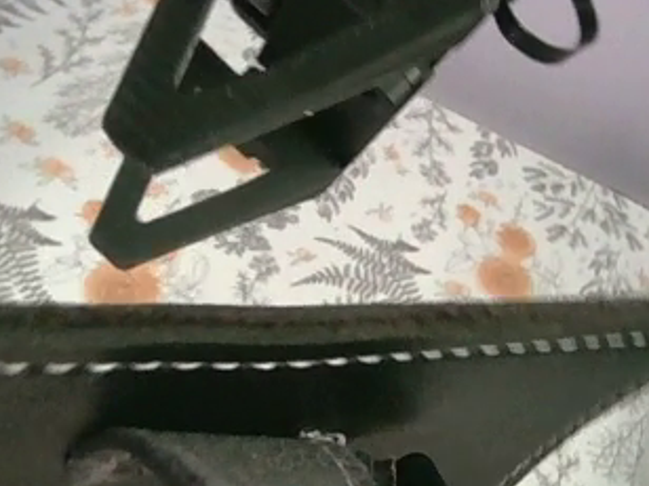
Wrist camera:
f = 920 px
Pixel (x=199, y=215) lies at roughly 27.1 cm from the camera.
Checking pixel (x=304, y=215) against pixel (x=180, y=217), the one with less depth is pixel (x=180, y=217).
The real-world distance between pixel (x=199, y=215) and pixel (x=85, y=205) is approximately 29.7 cm.
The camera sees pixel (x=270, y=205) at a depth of 27.9 cm.
